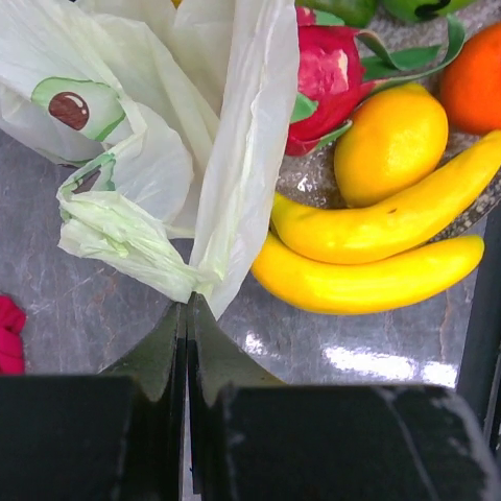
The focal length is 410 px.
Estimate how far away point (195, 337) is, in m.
0.10
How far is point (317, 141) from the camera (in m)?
0.27
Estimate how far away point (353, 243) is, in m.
0.26
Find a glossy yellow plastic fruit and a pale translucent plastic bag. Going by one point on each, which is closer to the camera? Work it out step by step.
Glossy yellow plastic fruit: pixel (371, 234), depth ≈ 25.3 cm
Pale translucent plastic bag: pixel (164, 99), depth ≈ 21.3 cm
Compare the depths: 21.3 < 25.3
Closer: pale translucent plastic bag
